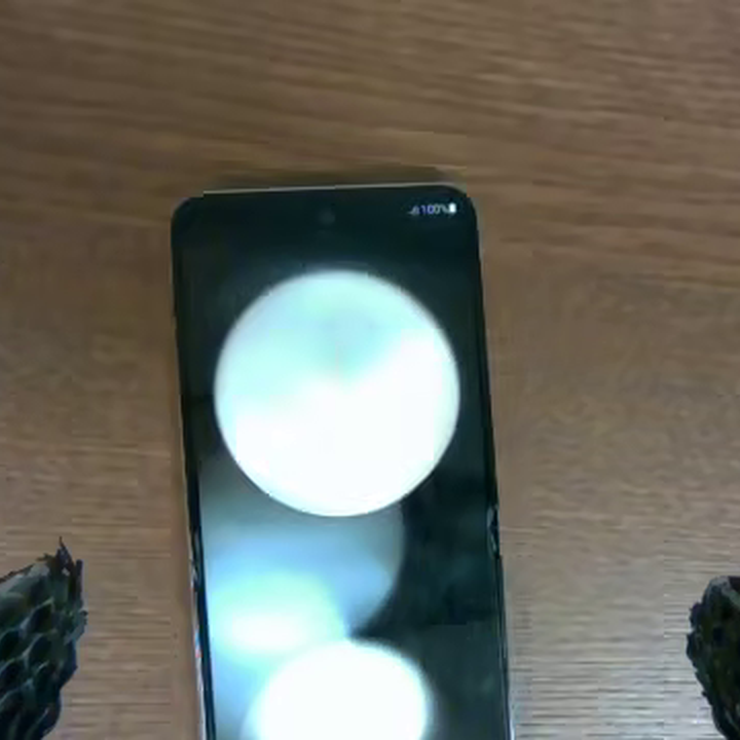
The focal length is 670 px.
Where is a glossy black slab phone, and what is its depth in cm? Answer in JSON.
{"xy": [329, 391], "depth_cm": 15.8}
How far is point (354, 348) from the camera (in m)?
0.159
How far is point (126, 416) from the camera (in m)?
0.158
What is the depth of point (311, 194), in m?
0.160
